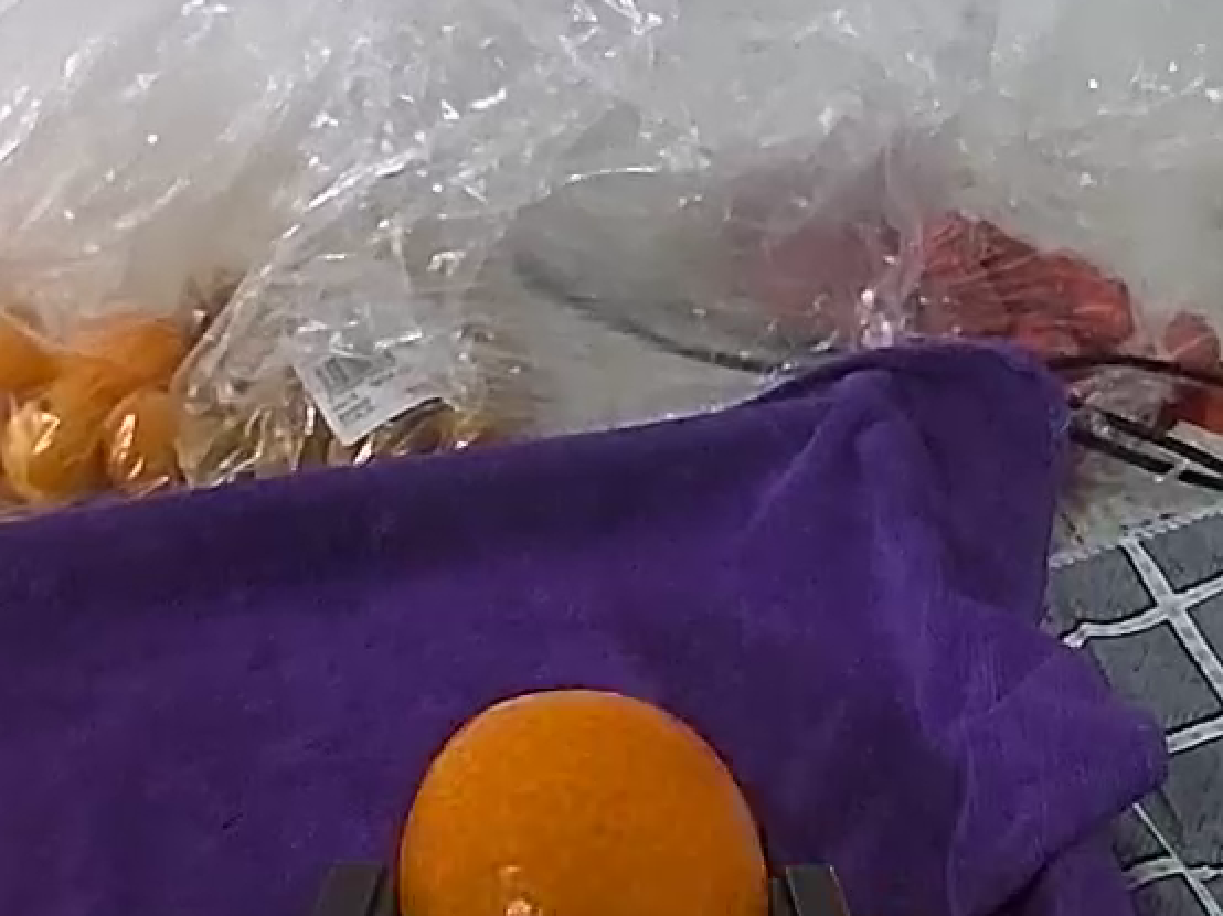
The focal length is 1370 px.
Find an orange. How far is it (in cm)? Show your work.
Location: (575, 853)
Opposite edges: (401, 909), (766, 876)
Span in the image = √((766 − 401)² + (909 − 876)²) = 366 px
Real span ≈ 3.0 cm
Distance = focal length × real span / span in the image = 1370 × 3.0 / 366 = 11.2 cm
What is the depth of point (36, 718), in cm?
33.6
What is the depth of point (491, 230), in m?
0.367
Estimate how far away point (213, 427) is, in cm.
39.5
